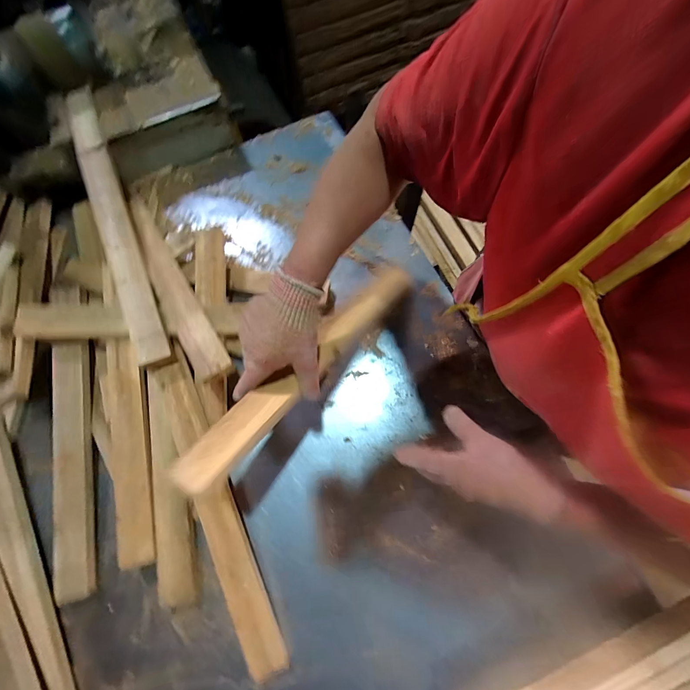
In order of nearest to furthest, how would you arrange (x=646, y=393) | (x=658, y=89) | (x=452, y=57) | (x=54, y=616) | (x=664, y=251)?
(x=658, y=89) < (x=664, y=251) < (x=646, y=393) < (x=452, y=57) < (x=54, y=616)

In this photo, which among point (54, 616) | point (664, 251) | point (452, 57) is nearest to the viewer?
point (664, 251)

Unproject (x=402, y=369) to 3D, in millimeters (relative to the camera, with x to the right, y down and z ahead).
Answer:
(107, 46, 576)

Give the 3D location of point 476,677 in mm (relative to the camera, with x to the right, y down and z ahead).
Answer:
(189, 474, 442)

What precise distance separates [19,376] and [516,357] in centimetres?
70.9

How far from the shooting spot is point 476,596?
460mm

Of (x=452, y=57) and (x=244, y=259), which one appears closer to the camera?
(x=452, y=57)

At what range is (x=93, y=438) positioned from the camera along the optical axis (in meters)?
0.54

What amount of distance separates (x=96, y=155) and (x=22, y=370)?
446 mm

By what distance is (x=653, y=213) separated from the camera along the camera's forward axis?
0.513 ft

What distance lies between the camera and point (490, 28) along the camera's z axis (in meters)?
0.19

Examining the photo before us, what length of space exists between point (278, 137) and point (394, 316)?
563mm

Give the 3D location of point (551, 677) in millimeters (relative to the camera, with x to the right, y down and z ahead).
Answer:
(284, 457, 427)

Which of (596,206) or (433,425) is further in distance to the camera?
(433,425)

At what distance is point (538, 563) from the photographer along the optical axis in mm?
464

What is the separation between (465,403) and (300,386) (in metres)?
0.33

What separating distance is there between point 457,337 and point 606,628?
0.48m

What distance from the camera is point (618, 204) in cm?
16.3

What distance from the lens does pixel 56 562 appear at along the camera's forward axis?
0.48 metres

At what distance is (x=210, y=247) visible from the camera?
596mm

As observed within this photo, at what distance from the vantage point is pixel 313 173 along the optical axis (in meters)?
0.77

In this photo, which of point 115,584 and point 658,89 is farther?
point 115,584

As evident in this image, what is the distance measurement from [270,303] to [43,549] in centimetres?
59.4
